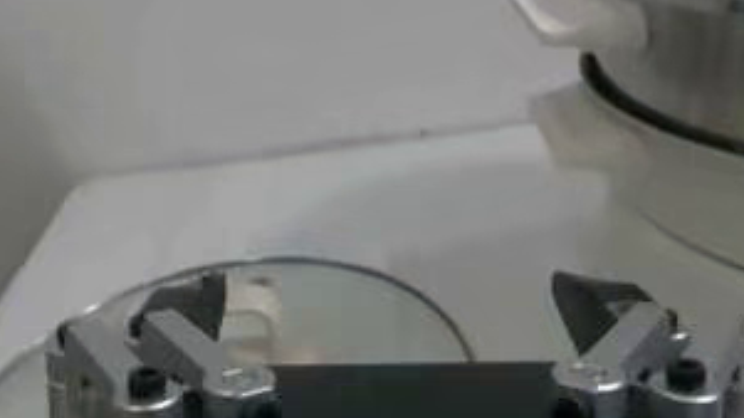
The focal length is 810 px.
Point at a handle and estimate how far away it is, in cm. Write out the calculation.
Location: (574, 11)
Edges: (520, 11), (641, 11)
Span in pixels = 641 - 520 = 121 px
Real span ≈ 5.5 cm
Distance from the camera = focal length · real span / span in pixels = 810 · 5.5 / 121 = 36.8 cm
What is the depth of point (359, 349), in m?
0.469
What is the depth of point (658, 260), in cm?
37.9
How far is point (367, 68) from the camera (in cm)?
72.7
